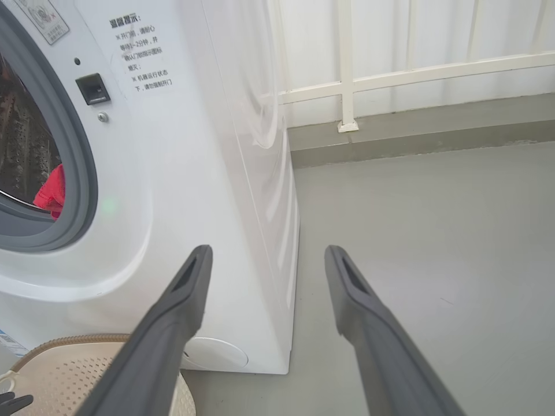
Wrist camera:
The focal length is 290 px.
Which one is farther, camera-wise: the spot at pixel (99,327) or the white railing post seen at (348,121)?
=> white railing post seen at (348,121)
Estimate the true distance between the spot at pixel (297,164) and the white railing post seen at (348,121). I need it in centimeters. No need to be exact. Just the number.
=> 24
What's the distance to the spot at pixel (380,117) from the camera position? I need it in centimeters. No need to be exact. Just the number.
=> 111
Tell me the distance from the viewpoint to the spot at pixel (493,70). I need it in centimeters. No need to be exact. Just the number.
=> 93
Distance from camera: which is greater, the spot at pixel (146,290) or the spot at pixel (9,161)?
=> spot at pixel (9,161)
